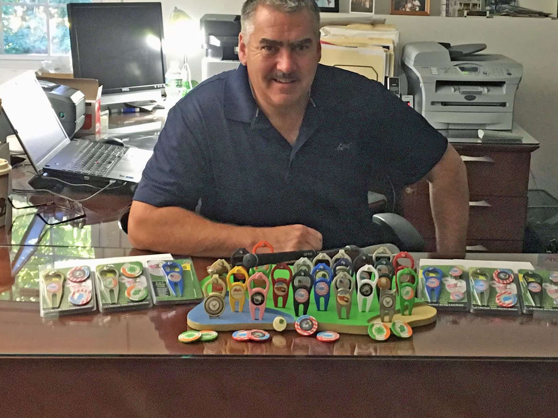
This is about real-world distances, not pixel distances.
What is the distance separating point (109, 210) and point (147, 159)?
1.51 feet

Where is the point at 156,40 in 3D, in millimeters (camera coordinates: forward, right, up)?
(3340, -521, 715)

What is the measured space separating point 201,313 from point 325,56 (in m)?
2.11

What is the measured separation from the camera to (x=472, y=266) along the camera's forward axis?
4.62 feet

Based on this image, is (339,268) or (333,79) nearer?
(339,268)

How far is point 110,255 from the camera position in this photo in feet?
5.21

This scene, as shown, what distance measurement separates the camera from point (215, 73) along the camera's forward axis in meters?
3.25

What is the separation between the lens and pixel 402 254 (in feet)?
4.66

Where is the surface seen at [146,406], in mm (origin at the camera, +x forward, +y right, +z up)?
(1173, -199, -297)

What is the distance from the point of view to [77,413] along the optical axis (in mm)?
1171

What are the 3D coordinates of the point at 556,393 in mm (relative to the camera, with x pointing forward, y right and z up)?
(1185, 420, -280)

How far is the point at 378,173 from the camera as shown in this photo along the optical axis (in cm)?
209

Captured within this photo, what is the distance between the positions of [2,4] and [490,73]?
2.26 metres

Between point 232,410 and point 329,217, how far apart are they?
864mm

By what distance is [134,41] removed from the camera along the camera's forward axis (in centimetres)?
327

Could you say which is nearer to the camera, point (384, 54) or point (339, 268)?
point (339, 268)

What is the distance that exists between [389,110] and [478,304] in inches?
31.9

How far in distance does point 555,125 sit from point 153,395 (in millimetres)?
3040

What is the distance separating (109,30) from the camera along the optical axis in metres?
3.19

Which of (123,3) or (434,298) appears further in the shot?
(123,3)

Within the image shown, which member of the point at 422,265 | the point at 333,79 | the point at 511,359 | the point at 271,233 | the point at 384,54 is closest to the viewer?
the point at 511,359

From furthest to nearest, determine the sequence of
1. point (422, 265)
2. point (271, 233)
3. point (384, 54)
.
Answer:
point (384, 54) → point (271, 233) → point (422, 265)

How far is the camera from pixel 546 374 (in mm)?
1178
